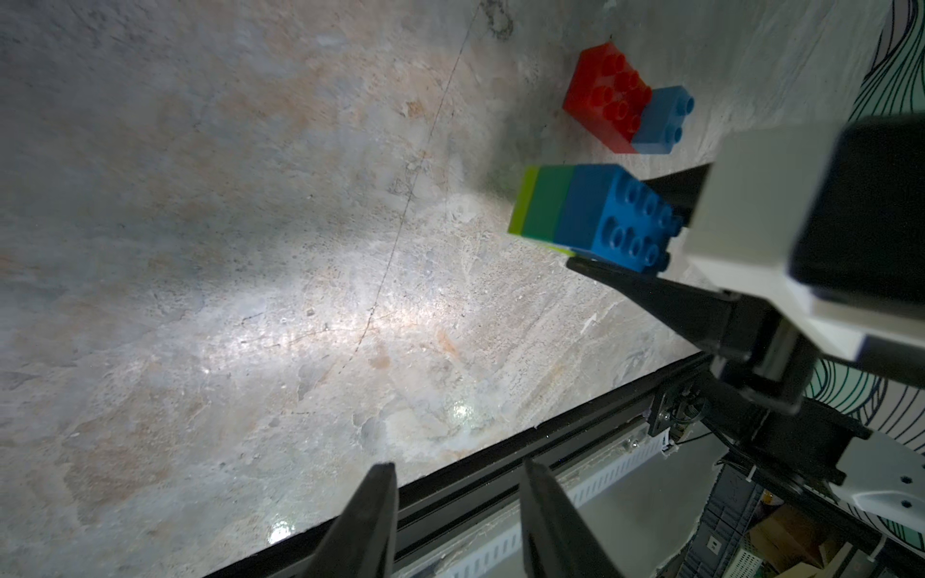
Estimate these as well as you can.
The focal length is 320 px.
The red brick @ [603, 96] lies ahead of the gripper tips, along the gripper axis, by 0.15 m.
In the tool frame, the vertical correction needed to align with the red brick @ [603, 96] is 0.10 m up.
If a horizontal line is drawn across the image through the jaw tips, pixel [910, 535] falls below it.
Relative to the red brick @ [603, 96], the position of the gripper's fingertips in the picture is lower.
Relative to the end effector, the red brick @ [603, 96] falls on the right.
